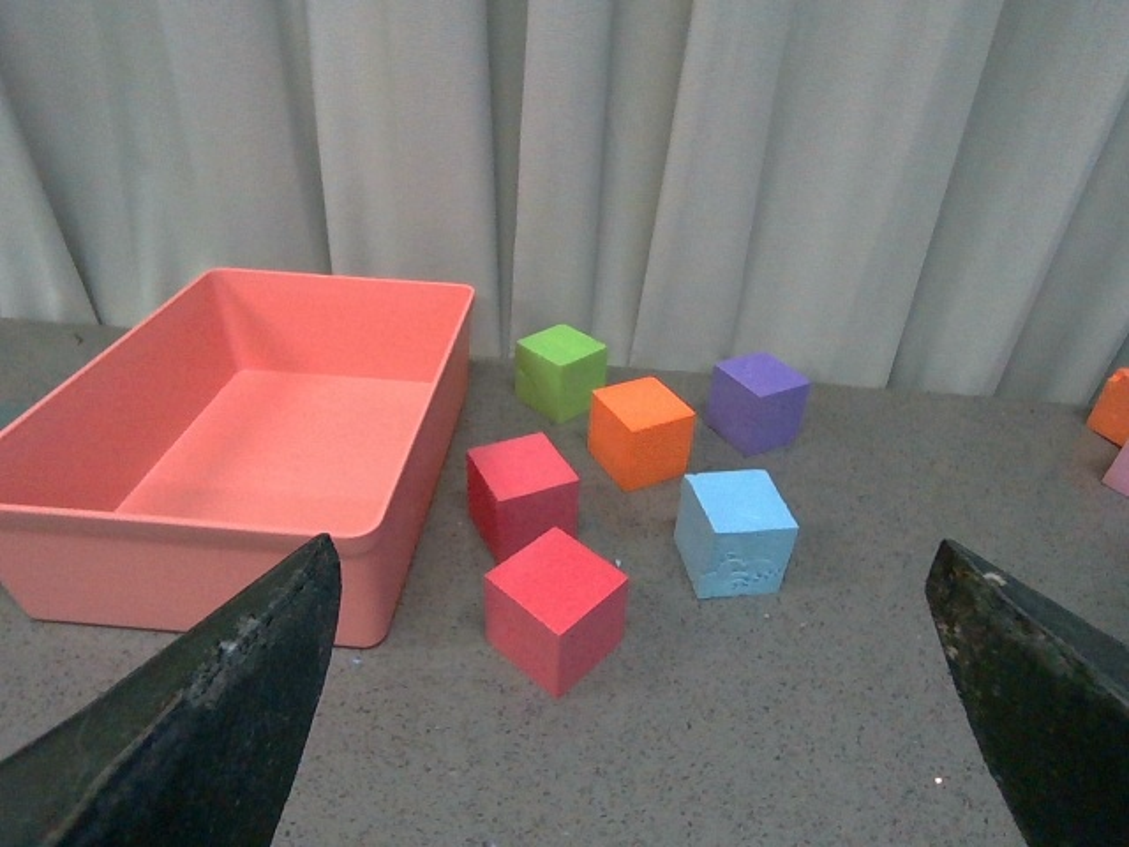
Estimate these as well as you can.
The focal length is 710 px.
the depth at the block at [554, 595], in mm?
approx. 388 millimeters
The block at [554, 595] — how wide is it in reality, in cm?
approx. 7.9 centimeters
